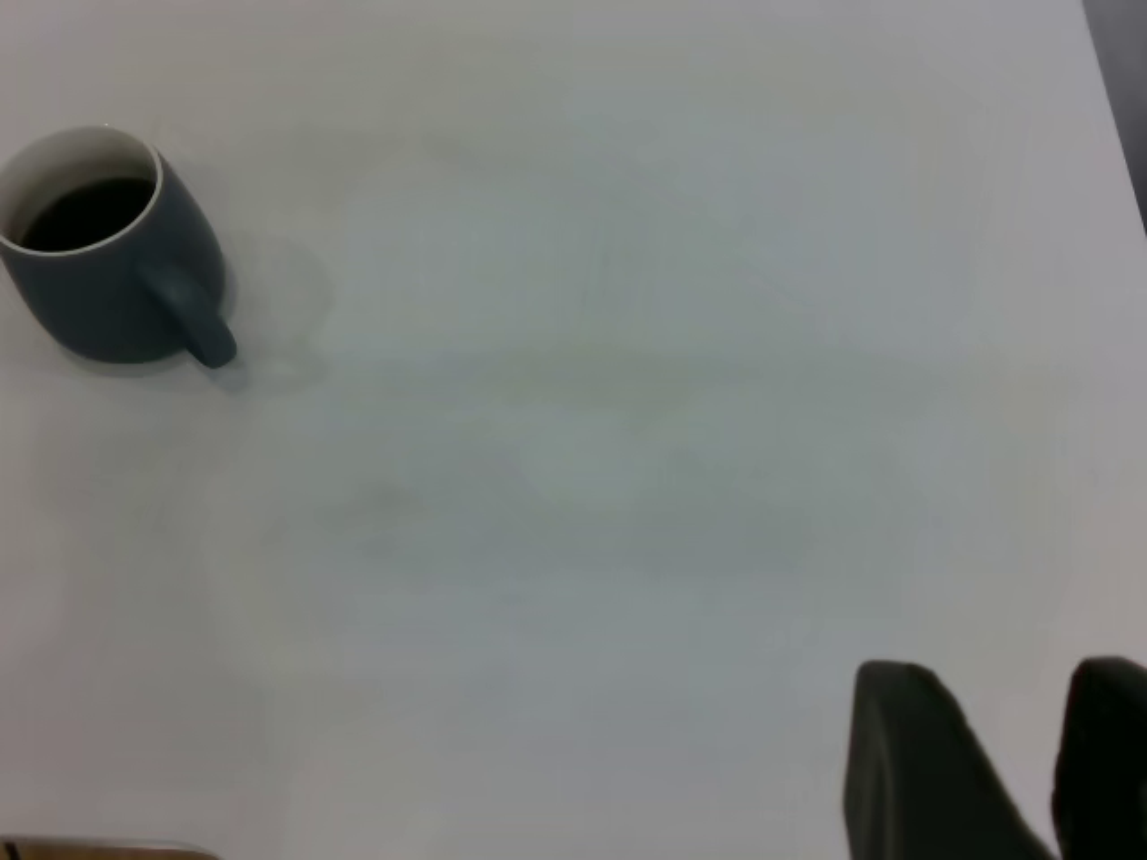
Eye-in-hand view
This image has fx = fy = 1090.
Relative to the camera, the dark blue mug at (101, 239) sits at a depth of 53.5 centimetres.
